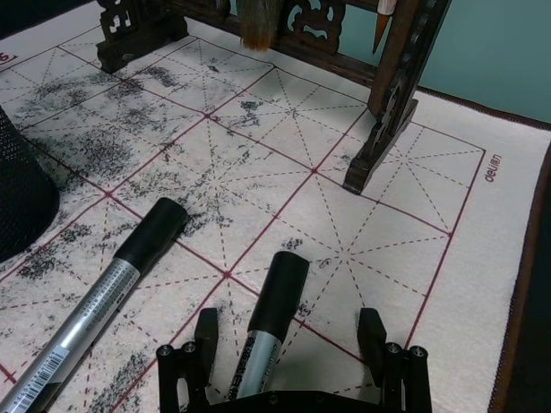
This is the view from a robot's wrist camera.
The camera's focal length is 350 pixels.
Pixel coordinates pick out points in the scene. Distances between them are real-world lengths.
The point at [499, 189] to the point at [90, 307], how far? around 26.5cm
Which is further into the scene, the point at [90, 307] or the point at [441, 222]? the point at [441, 222]
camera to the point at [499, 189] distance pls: around 24.6cm
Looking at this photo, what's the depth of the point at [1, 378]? around 15.8cm
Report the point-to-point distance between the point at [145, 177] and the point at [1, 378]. around 13.2cm
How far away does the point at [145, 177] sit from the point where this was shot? around 23.9cm
